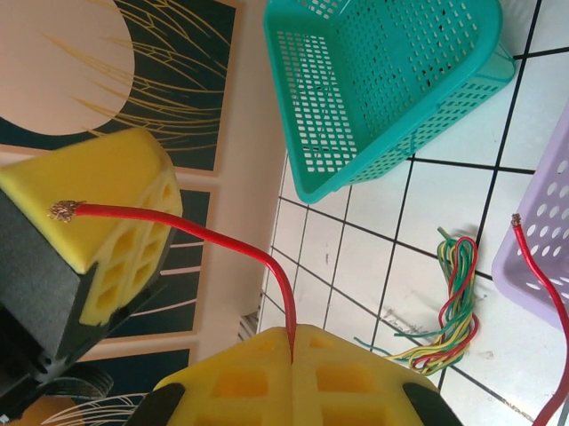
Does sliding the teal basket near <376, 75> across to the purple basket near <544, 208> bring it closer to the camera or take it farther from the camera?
closer
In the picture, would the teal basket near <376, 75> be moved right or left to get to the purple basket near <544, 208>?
right
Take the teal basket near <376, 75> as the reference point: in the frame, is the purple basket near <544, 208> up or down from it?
down
